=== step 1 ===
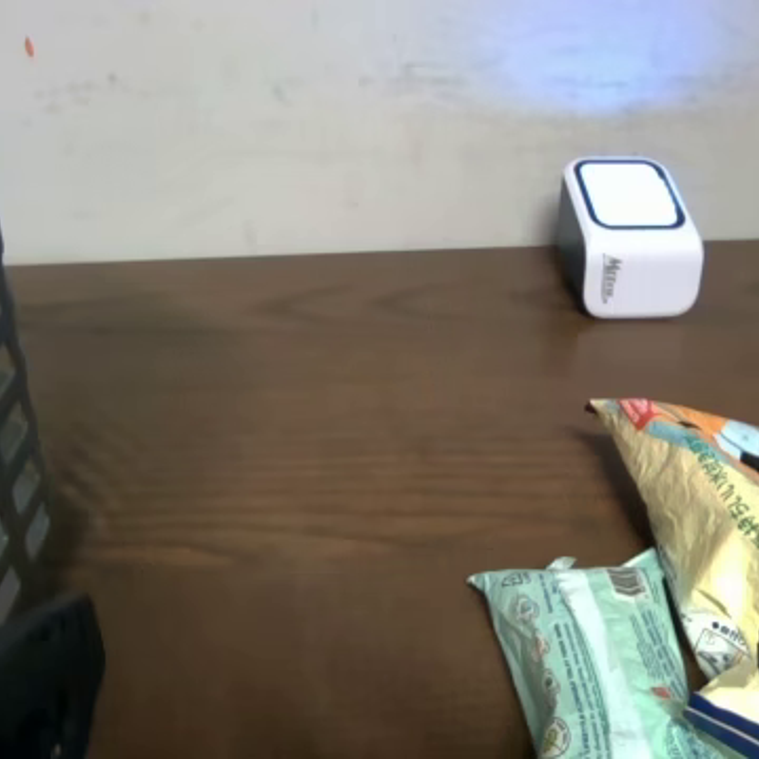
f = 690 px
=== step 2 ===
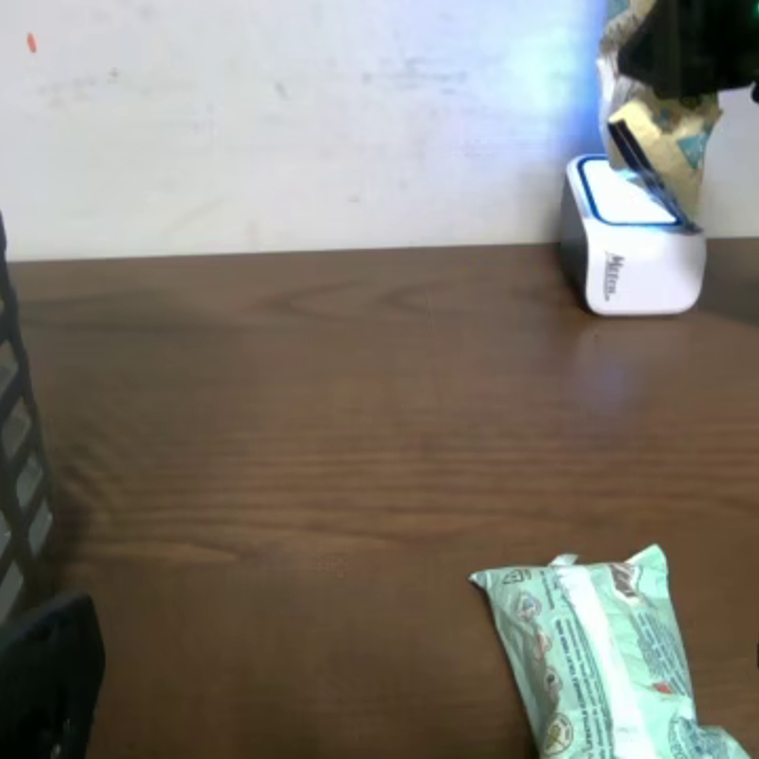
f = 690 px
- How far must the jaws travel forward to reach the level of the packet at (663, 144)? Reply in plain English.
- Roughly 36.1 centimeters.
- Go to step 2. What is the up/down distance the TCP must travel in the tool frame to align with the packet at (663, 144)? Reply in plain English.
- 1.9 centimeters up in the wrist view.
